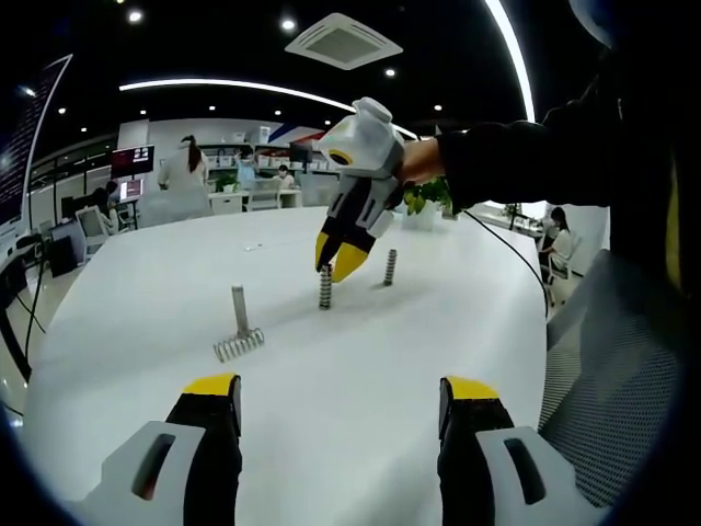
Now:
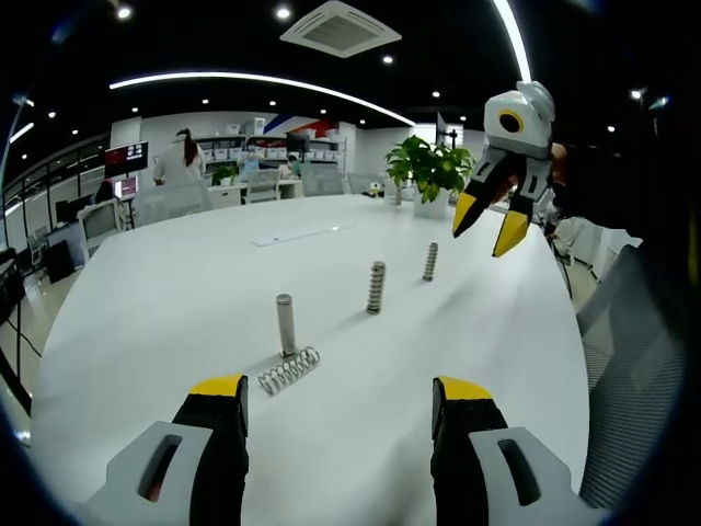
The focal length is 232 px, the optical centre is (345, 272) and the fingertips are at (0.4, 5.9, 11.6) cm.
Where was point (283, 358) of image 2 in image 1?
[236, 336]
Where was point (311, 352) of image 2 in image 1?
[258, 333]
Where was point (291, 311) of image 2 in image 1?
[243, 298]
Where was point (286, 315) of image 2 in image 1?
[239, 300]
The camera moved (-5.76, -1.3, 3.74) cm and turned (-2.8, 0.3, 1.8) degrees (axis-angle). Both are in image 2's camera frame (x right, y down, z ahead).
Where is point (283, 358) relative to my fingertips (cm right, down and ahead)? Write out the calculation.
Same point in image 1: (236, 336)
Lens distortion: too large to triangulate
Estimated depth ~ 18.3 cm
Right of the camera ~ -5.3 cm
Down from the camera ~ 7.4 cm
From the fingertips = (right, down, depth) - fingertips = (-5.3, 7.4, 18.3) - (0.4, 5.9, 11.6) = (-5.7, 1.5, 6.7) cm
Between the fingers? no
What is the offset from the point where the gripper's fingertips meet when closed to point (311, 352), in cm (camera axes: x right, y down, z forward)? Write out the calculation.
Same point in image 1: (258, 333)
Lens distortion: too large to triangulate
Estimated depth ~ 19.4 cm
Right of the camera ~ -3.0 cm
Down from the camera ~ 7.0 cm
From the fingertips = (right, down, depth) - fingertips = (-3.0, 7.0, 19.4) - (0.4, 5.9, 11.6) = (-3.4, 1.1, 7.8) cm
Between the fingers? no
